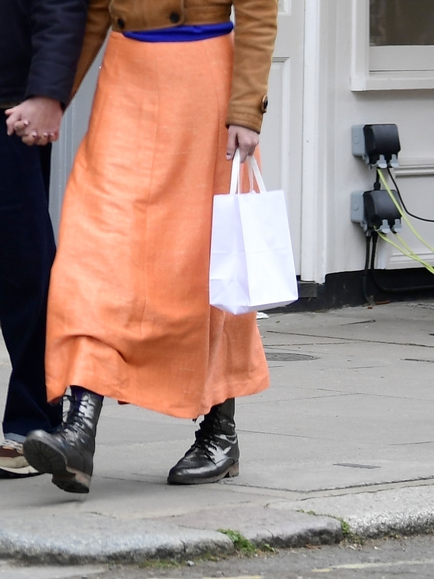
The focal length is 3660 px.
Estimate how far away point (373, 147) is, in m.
18.625
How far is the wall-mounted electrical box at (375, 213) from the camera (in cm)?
1864.1
